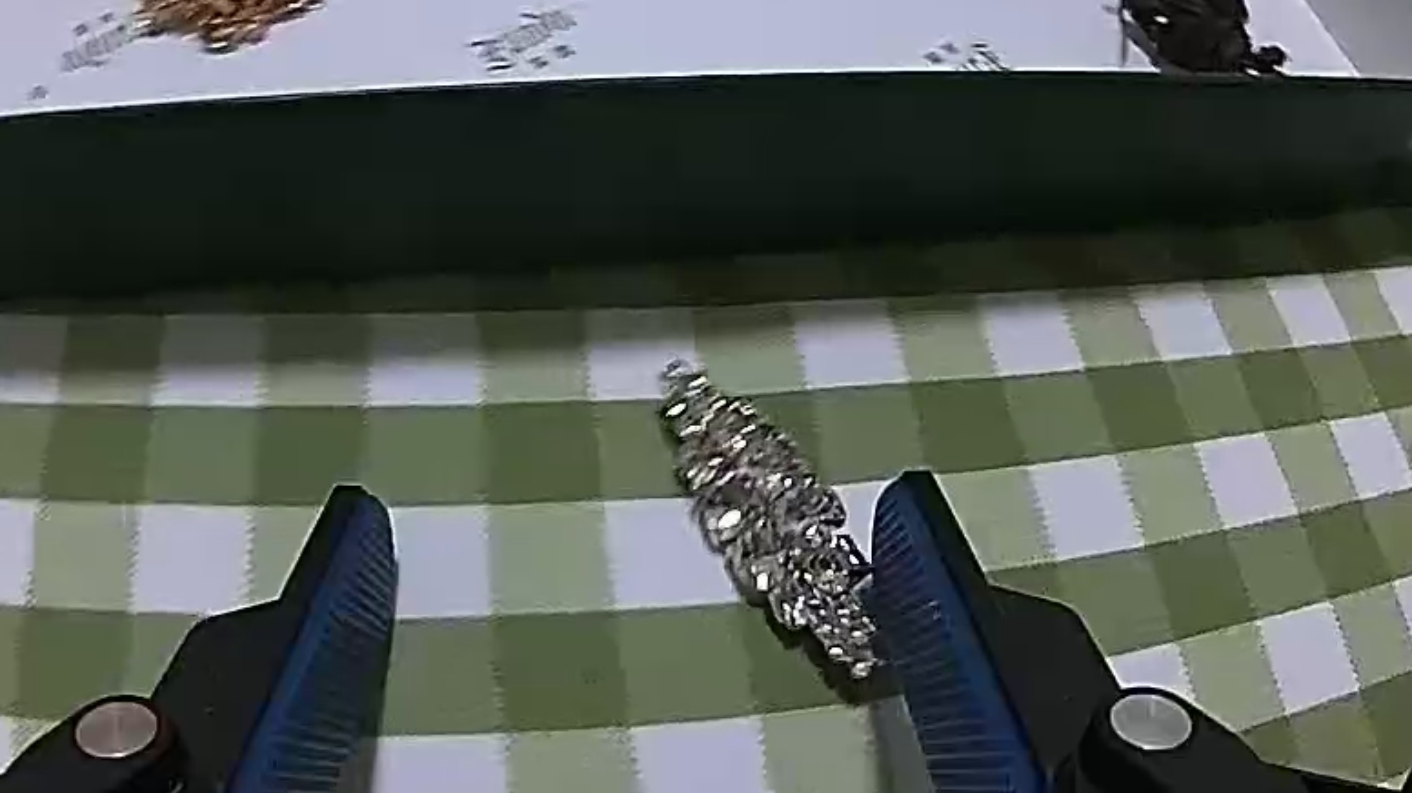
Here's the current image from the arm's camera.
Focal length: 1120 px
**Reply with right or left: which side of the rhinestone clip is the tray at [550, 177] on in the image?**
left

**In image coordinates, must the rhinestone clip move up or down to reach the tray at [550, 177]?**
up

